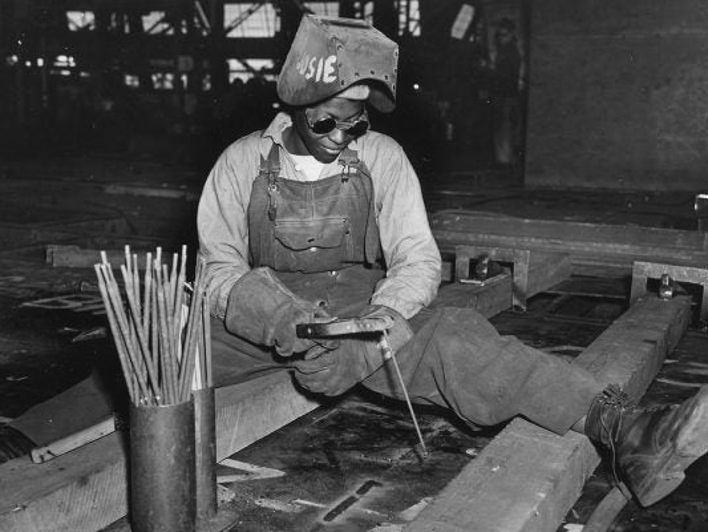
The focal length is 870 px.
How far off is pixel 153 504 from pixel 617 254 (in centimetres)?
484

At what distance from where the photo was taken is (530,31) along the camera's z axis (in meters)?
12.9

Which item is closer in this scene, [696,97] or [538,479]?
[538,479]

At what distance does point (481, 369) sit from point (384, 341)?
323 millimetres

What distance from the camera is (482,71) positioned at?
17.0m

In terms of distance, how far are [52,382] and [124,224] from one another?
4948 millimetres

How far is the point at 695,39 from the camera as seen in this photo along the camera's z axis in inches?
459

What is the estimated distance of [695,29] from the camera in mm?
11639

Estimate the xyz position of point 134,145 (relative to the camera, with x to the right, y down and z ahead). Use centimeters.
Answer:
(-494, -271, 1949)

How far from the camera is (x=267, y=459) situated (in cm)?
295

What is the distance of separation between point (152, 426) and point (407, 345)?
96cm

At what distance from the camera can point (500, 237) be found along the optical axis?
6564 mm

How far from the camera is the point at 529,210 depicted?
31.2 ft

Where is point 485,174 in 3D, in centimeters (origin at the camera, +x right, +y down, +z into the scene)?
(220, -153, 1455)

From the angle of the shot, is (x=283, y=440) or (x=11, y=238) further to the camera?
(x=11, y=238)

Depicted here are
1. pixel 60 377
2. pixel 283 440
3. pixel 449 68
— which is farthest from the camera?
pixel 449 68

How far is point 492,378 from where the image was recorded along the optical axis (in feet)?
8.64

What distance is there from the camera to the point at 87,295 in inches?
214

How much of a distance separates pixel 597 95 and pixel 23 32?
1422cm

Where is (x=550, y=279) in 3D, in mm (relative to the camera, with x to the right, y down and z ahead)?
(1271, 90, 5617)

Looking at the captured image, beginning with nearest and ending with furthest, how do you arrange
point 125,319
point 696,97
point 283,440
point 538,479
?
point 125,319
point 538,479
point 283,440
point 696,97

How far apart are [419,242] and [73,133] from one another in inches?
765

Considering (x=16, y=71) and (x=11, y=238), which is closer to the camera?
(x=11, y=238)
